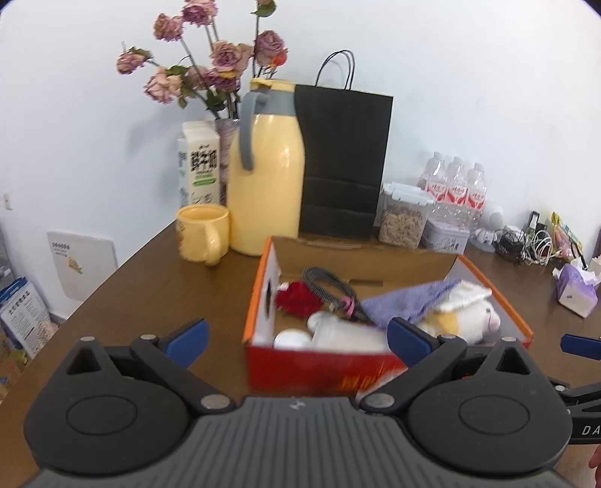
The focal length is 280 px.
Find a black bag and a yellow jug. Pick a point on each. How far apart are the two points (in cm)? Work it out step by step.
Black bag: pixel (345, 126), depth ≈ 54.1 cm
Yellow jug: pixel (268, 148), depth ≈ 43.4 cm
Offset across the image ≈ 17.5 cm
Depth offset = 54.1 − 43.4 = 10.7 cm
Straight-line distance = √(offset across the image² + depth offset²) = √(17.5² + 10.7²) = 20.5 cm
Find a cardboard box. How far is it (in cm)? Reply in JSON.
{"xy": [374, 268], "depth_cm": 44.7}
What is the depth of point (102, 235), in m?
0.83
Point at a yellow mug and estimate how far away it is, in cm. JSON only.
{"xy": [203, 226], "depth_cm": 43.6}
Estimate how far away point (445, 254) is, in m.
0.43
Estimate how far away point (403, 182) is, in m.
0.69
